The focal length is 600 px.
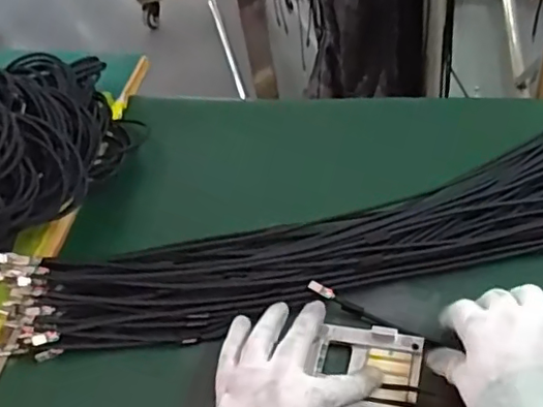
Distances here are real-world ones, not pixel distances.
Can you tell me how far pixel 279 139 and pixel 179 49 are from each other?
5.577ft

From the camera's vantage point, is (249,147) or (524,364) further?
(249,147)

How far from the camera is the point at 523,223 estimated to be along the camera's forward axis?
507 mm

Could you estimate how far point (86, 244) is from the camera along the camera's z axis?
2.025 ft

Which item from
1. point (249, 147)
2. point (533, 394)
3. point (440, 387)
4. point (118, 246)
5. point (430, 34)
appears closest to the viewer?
point (533, 394)

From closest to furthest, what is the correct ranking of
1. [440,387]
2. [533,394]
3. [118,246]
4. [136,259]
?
[533,394]
[440,387]
[136,259]
[118,246]

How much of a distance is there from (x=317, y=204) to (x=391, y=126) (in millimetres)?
132

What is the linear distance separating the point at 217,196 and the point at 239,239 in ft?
0.499

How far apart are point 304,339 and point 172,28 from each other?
2.028 meters

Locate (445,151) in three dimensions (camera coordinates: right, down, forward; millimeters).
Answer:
(212, -63, 713)

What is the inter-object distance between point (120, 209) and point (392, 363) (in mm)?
336

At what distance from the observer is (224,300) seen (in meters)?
0.506

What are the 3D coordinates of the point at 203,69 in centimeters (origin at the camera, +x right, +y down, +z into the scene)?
(-21.7, -43.6, 206.8)

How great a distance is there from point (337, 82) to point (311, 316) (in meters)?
0.732

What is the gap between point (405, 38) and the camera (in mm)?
949

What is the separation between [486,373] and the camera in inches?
14.05

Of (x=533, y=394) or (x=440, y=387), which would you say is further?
(x=440, y=387)

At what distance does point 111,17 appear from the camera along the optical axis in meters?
2.674

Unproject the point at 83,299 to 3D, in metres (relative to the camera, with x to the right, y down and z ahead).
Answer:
(-0.157, 0.082, 0.519)

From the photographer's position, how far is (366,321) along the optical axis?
48.6 cm

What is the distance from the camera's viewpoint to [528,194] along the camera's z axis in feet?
1.724

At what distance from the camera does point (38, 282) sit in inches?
20.69

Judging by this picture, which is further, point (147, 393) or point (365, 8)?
point (365, 8)
